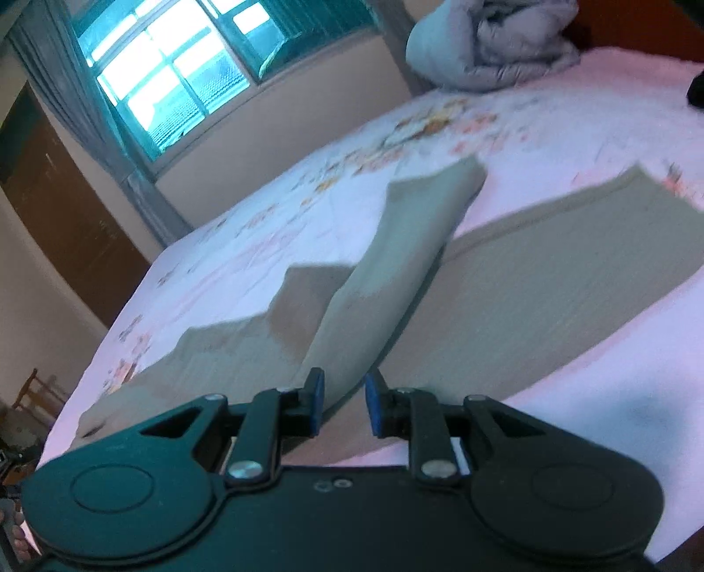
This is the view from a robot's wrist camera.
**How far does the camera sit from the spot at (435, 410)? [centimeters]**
8.6 centimeters

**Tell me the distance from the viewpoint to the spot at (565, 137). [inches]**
13.3 inches

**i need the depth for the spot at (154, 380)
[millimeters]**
395 millimeters

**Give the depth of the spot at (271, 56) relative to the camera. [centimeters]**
142.5 centimeters

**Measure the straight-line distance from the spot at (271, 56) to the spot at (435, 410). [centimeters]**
199.9 centimeters

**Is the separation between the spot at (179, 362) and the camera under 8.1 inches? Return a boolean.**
false

